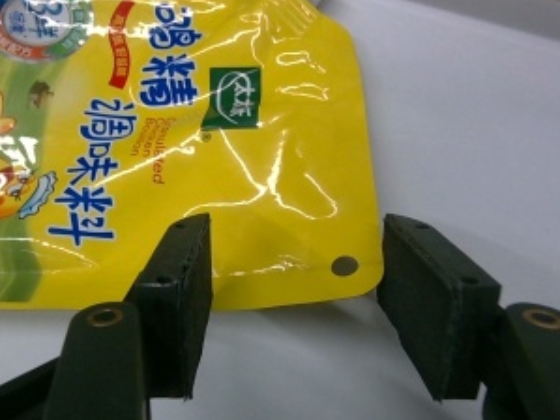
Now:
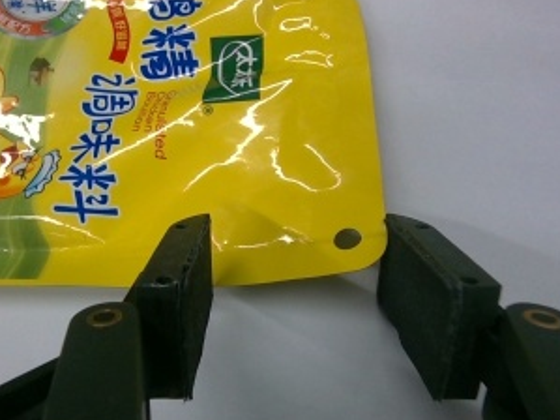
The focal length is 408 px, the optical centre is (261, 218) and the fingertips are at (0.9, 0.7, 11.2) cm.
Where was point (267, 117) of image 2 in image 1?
[266, 145]
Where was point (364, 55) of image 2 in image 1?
[358, 89]
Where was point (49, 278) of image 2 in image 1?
[40, 301]
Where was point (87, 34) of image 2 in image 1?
[87, 60]
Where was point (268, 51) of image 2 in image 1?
[266, 83]
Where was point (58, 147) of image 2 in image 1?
[55, 169]
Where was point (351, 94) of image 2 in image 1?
[346, 126]
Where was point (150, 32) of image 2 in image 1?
[150, 60]
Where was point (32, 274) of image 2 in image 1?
[23, 297]
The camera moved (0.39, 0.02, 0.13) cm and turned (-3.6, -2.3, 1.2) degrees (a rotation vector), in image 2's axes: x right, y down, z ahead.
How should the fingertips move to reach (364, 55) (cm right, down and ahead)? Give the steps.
In image 1: (358, 89)
Lens distortion: small
With the camera's turn undone = (358, 89) rotated by (3.6, 2.3, -1.2) degrees = (375, 56)
Parallax in x = 375 - 364 = 11 px
Pixels from centre = 375 - 261 = 114 px
Depth = (focal length * move right - pixels from centre * move ahead) / parallax = (408 * 0.39 - 114 * 0.13) / 11 = (159.12 - 14.82) / 11 = 144.3 / 11 = 13.1 cm
Right of the camera = (x - centre x) * depth / focal length = (364 - 261) * 13.1 / 408 = 3.3 cm
Down from the camera = (y - centre y) * depth / focal length = (55 - 218) * 13.1 / 408 = -5.2 cm
Offset = (right, down, depth) - fingertips = (3.3, -5.2, 13.1) - (0.9, 0.7, 11.2) = (2.4, -5.9, 1.9) cm
Would closing now pinch that exact spot? no
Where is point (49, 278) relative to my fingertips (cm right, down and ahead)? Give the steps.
In image 1: (40, 301)
Lens distortion: small
With the camera's turn undone = (40, 301) rotated by (3.6, 2.3, -1.2) degrees = (64, 277)
Parallax in x = 64 - 49 = 15 px
Pixels from centre = 64 - 261 = -197 px
Depth = (focal length * move right - pixels from centre * move ahead) / parallax = (408 * 0.39 - (-197) * 0.13) / 15 = (159.12 - (-25.61)) / 15 = 184.73 / 15 = 12.3 cm
Right of the camera = (x - centre x) * depth / focal length = (49 - 261) * 12.3 / 408 = -6.4 cm
Down from the camera = (y - centre y) * depth / focal length = (278 - 218) * 12.3 / 408 = 1.8 cm
Offset = (right, down, depth) - fingertips = (-6.4, 1.8, 12.3) - (0.9, 0.7, 11.2) = (-7.3, 1.1, 1.1) cm
Would closing now pinch that exact spot? no
